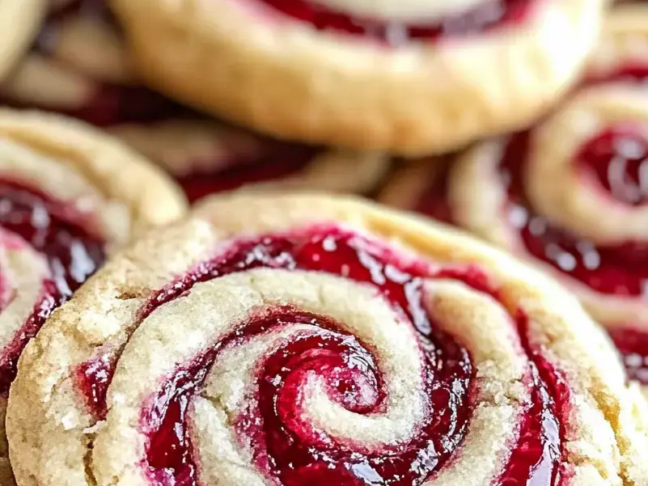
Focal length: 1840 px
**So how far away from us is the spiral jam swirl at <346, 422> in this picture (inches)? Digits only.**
8.2

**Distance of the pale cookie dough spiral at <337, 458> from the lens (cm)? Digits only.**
20.7

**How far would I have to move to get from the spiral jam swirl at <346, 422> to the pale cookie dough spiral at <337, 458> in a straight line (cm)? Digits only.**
0.4

